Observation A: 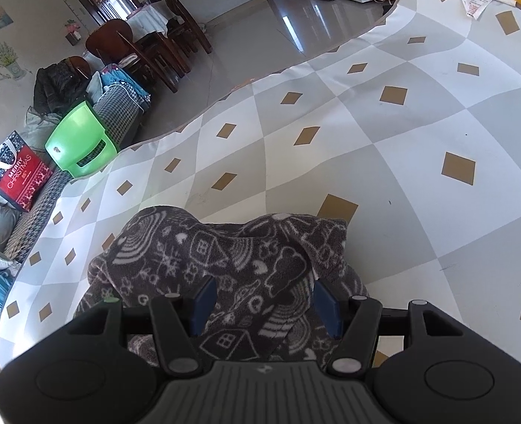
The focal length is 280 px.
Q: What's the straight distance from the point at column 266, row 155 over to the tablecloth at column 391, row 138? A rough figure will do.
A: about 0.23 m
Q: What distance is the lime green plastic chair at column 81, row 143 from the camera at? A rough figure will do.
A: about 0.86 m
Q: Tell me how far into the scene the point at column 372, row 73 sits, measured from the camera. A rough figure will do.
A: about 0.48 m
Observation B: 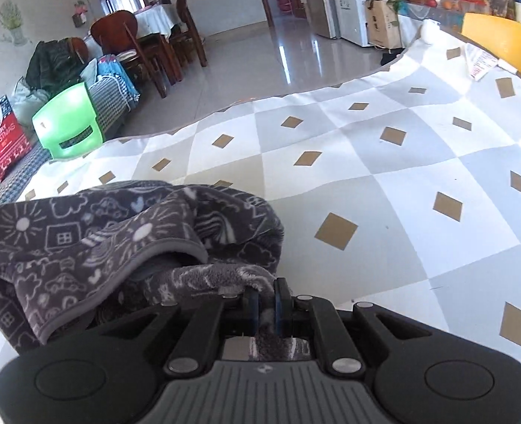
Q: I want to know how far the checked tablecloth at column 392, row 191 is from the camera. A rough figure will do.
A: about 0.36 m
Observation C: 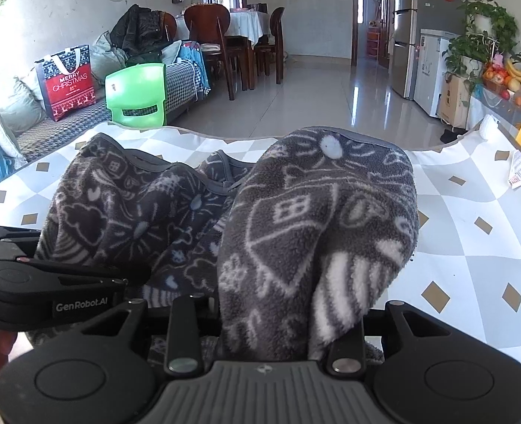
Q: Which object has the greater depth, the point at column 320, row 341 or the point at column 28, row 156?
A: the point at column 28, row 156
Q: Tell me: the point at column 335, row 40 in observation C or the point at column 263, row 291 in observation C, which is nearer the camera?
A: the point at column 263, row 291 in observation C
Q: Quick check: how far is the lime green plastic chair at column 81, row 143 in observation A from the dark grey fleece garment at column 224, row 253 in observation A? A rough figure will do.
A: about 0.94 m
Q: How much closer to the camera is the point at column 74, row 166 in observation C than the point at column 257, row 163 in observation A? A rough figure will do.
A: 0.30 m
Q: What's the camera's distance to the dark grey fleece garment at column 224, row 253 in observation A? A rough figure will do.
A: about 0.23 m
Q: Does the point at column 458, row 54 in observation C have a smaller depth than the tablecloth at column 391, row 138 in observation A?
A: no
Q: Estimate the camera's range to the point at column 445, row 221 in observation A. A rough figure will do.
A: about 0.24 m
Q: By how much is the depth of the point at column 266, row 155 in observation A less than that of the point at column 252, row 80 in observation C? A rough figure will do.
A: 1.86 m
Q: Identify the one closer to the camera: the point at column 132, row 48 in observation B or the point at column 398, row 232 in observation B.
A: the point at column 398, row 232 in observation B
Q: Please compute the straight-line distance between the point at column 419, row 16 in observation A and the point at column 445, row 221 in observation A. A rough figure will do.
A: about 0.59 m
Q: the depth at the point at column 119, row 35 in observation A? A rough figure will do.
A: about 1.53 m
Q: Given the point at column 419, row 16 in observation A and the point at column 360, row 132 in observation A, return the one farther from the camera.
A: the point at column 419, row 16 in observation A
